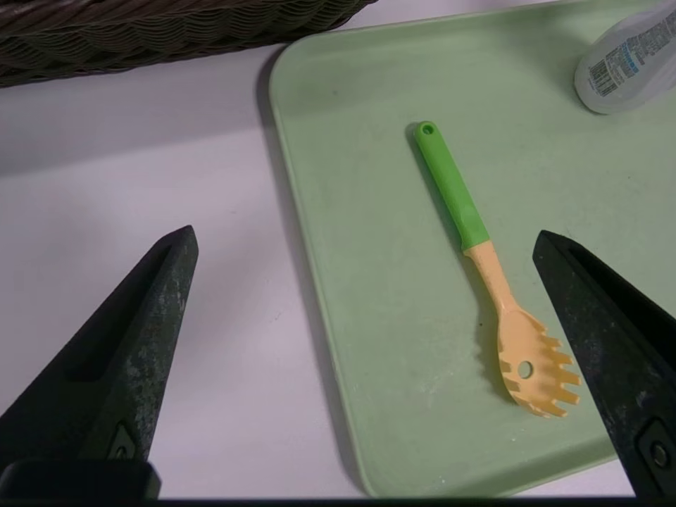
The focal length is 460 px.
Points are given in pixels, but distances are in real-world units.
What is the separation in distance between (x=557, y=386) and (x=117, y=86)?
29.3 cm

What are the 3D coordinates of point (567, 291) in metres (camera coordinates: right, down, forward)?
(0.054, 0.009, 0.108)

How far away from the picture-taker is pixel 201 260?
0.786ft

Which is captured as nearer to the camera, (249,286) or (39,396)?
(39,396)

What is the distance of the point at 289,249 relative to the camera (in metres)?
0.25

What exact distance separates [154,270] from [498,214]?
0.707ft

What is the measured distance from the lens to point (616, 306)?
9.2cm

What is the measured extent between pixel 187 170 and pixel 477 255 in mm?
164

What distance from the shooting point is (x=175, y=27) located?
20.6 centimetres

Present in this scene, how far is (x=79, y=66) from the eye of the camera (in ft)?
0.75

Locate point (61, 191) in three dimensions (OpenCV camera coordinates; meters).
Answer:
(-0.145, -0.032, 0.234)

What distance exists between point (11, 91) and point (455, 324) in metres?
0.27

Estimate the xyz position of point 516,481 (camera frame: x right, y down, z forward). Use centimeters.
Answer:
(9.5, 12.2, 24.2)

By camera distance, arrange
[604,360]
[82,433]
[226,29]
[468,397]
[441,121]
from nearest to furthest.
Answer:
[82,433]
[604,360]
[226,29]
[468,397]
[441,121]

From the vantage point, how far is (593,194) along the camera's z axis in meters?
0.28

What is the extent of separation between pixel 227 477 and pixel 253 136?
18.1 cm

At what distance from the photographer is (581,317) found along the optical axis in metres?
0.10

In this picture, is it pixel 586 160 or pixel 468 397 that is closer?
pixel 468 397

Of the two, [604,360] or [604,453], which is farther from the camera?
[604,453]

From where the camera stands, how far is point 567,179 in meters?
0.28

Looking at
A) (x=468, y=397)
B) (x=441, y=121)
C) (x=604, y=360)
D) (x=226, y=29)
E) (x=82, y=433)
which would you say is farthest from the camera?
(x=441, y=121)

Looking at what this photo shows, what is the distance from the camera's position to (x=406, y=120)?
0.878 ft

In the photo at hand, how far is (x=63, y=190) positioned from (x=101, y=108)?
0.05 meters
